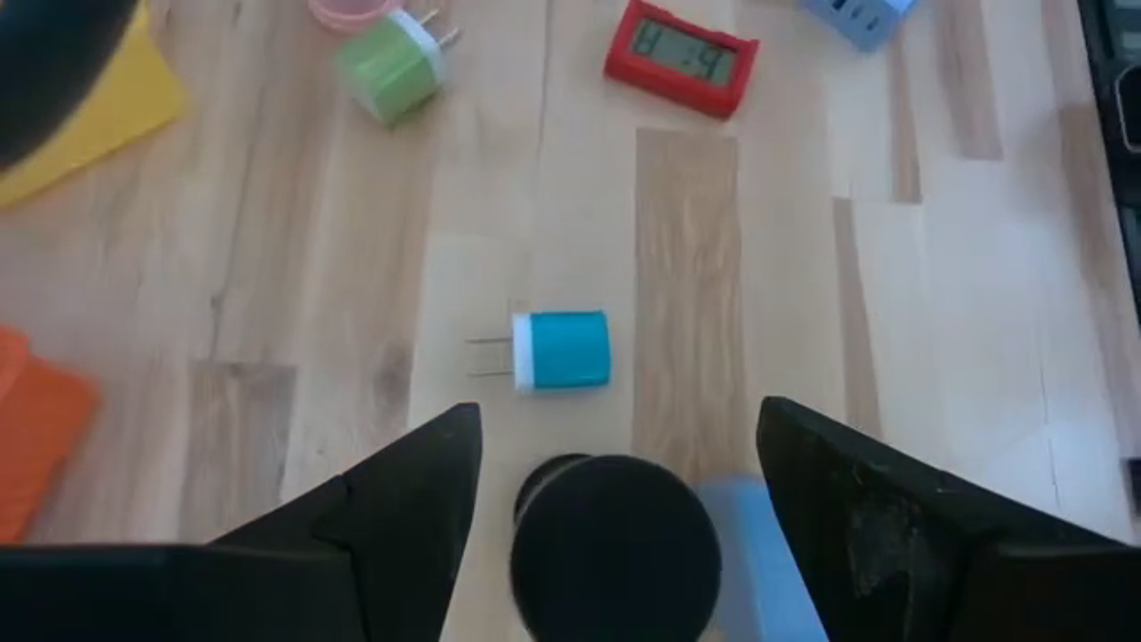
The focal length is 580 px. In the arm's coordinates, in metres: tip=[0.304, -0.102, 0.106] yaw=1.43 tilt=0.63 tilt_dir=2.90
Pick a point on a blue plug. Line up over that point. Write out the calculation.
Blue plug: pixel (562, 350)
Where the gripper would land: (580, 462)
Gap right in the image ≈ -0.008 m
Gap up in the image ≈ 0.037 m
Image right, in the arm's axes = (cos(yaw), sin(yaw)) = (cos(1.43), sin(1.43)) = (0.140, 0.990)
Image up, in the arm's axes = (-sin(yaw), cos(yaw)) = (-0.990, 0.140)
Move = gap right × image right + gap up × image up = -0.008 × (0.140, 0.990) + 0.037 × (-0.990, 0.140) = (-0.038, -0.003) m
Goal = tip + move = (0.304, -0.102) + (-0.038, -0.003) = (0.266, -0.105) m
Distance to move = √((-0.038)² + (-0.003)²) = 0.038 m
Lined up before the move (within 0.02 m)? 0.038 ≥ 0.02, so no
